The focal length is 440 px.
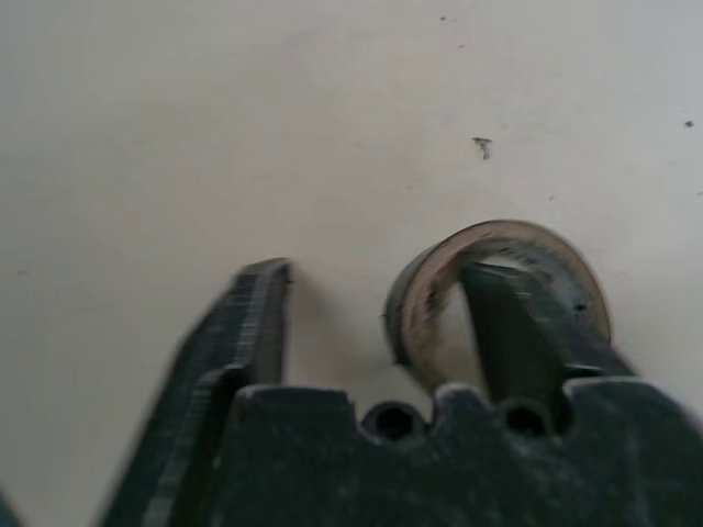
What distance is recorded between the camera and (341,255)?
0.111 m

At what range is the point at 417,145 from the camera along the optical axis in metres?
0.117

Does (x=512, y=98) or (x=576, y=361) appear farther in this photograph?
(x=512, y=98)

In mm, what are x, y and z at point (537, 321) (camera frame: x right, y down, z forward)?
(32, 10, 73)

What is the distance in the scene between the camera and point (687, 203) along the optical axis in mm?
120

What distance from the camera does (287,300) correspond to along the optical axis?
10.7cm

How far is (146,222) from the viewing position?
0.108m

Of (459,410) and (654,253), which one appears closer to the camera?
(459,410)

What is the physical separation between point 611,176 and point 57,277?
0.484 feet

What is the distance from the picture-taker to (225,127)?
114 millimetres

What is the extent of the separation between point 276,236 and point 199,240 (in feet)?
0.064

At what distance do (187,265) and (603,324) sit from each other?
0.104 meters

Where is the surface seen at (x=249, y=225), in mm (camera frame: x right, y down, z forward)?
(-24, -9, 110)

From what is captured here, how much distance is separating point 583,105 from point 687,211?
4.1cm

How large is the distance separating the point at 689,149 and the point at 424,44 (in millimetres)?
83

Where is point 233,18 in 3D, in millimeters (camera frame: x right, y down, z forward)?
(-31, -67, 118)

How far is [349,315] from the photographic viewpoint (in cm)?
10.8

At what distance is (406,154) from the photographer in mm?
116

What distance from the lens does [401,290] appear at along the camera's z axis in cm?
10.8

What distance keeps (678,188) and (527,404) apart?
0.324 feet
